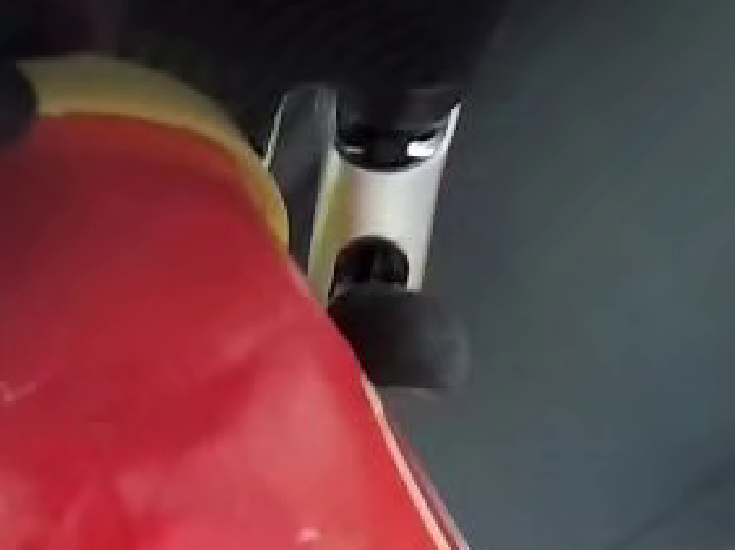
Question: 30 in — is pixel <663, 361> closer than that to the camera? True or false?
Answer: True.

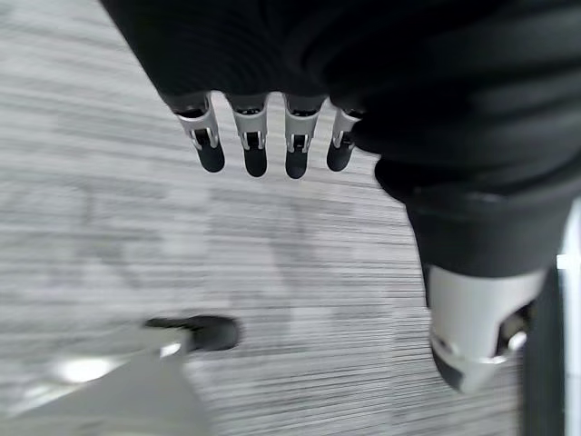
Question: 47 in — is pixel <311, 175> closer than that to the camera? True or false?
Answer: True.

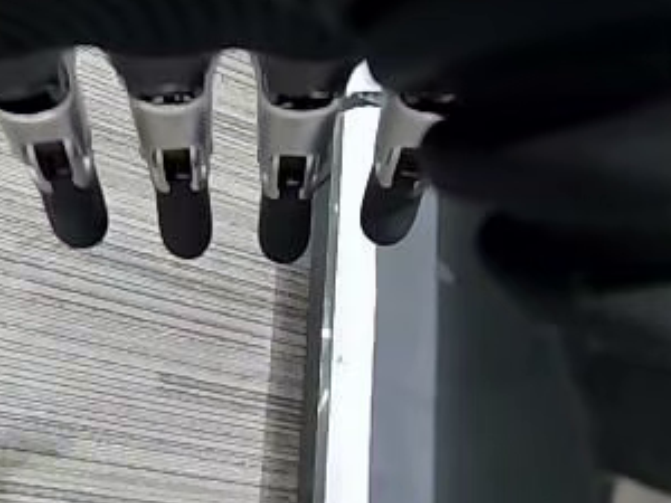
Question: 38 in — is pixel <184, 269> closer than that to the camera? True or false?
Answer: True.

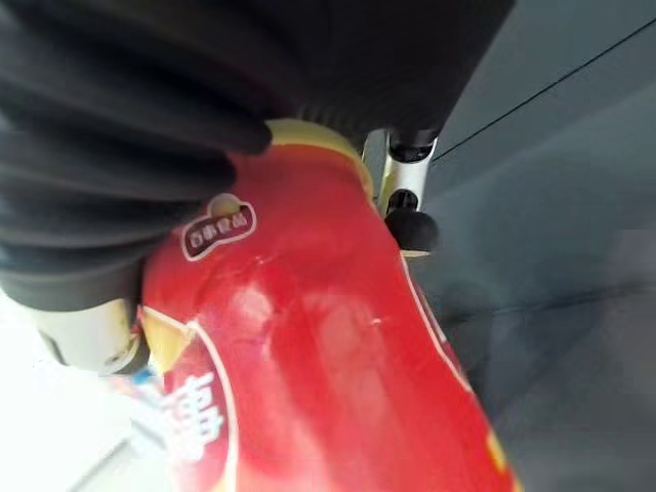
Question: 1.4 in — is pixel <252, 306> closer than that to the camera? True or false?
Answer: False.

